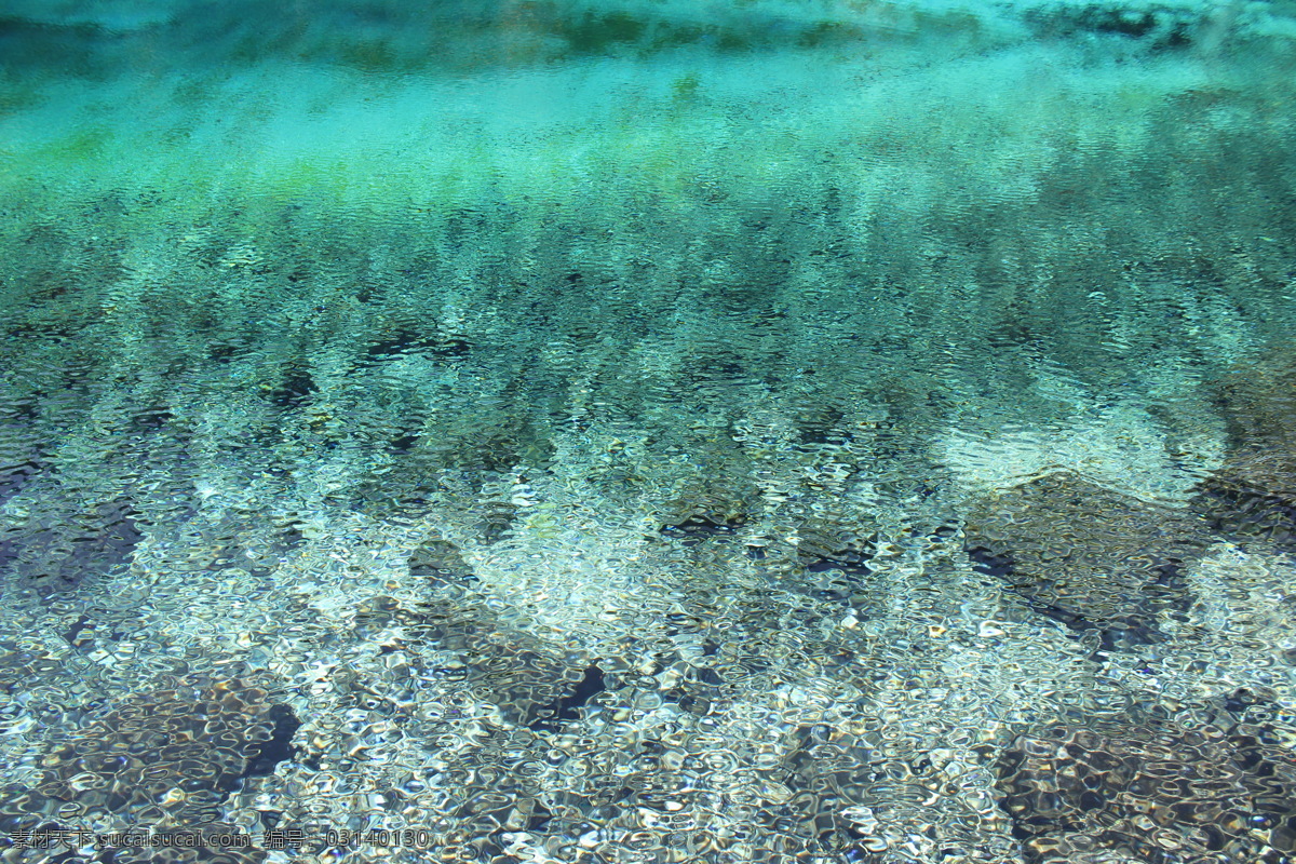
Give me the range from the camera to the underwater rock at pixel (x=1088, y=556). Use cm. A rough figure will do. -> 462 cm, roughly.
